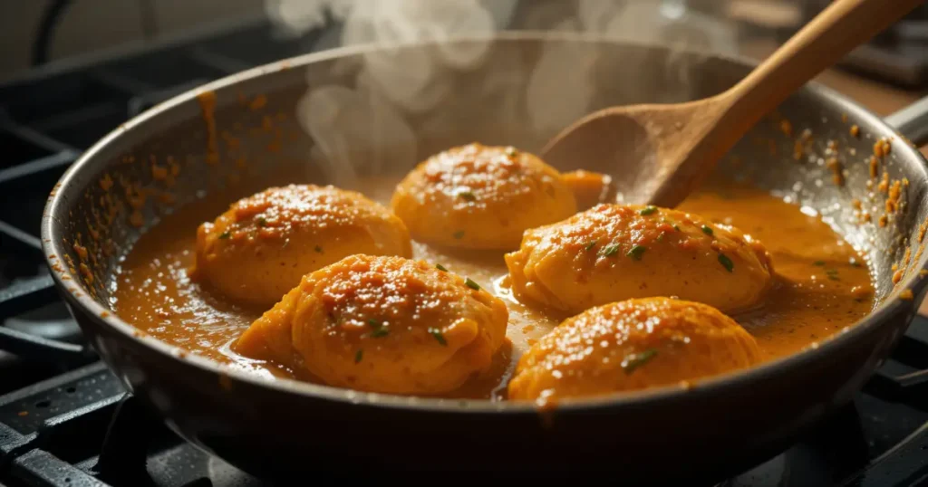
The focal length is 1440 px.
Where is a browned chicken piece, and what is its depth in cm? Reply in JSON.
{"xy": [381, 328], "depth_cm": 47.1}
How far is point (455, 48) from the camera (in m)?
0.68
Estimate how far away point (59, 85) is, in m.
0.70
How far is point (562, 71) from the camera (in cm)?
69.4
